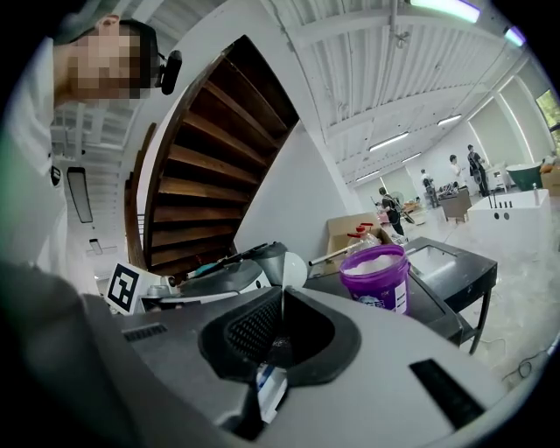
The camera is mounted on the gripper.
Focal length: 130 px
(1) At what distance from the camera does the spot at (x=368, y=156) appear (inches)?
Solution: 124.7 inches
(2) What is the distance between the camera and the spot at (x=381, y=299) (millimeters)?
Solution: 209 millimeters
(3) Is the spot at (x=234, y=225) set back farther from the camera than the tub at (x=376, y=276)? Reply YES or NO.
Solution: YES
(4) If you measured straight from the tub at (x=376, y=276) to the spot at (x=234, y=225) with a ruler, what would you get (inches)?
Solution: 78.1 inches
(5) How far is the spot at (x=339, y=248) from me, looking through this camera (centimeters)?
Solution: 129.7 centimeters
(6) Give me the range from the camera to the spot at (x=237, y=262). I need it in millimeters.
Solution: 760 millimeters
